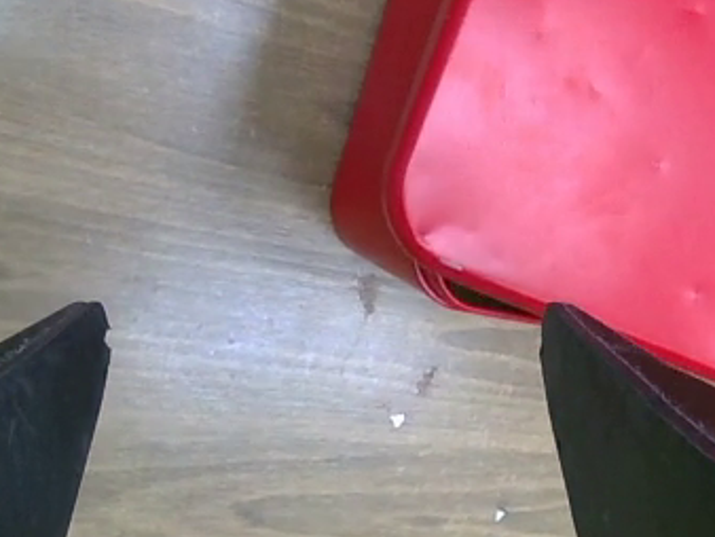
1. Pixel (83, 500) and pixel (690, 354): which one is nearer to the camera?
When pixel (83, 500) and pixel (690, 354) are compared by distance to the camera, the closer is pixel (690, 354).
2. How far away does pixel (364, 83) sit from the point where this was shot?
Relative to the camera, pixel (364, 83) sits at a depth of 10.1 inches.
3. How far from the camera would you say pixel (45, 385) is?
Pixel (45, 385) is at a depth of 4.9 inches.
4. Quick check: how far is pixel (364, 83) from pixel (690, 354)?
The 3D distance between pixel (364, 83) and pixel (690, 354) comes to 4.9 inches.
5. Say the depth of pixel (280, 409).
From where the picture was taken, pixel (280, 409) is about 11.0 inches away.
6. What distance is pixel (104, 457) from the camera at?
The camera sees pixel (104, 457) at a depth of 10.0 inches.
